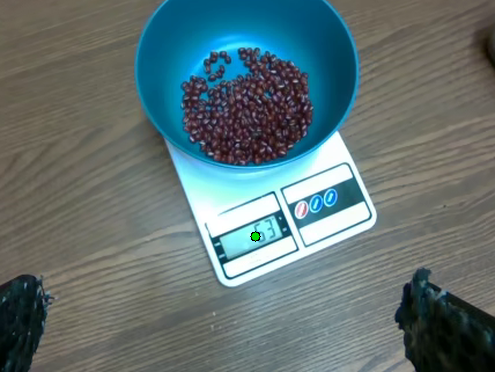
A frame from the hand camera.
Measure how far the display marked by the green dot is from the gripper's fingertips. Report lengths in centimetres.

~23.6 centimetres

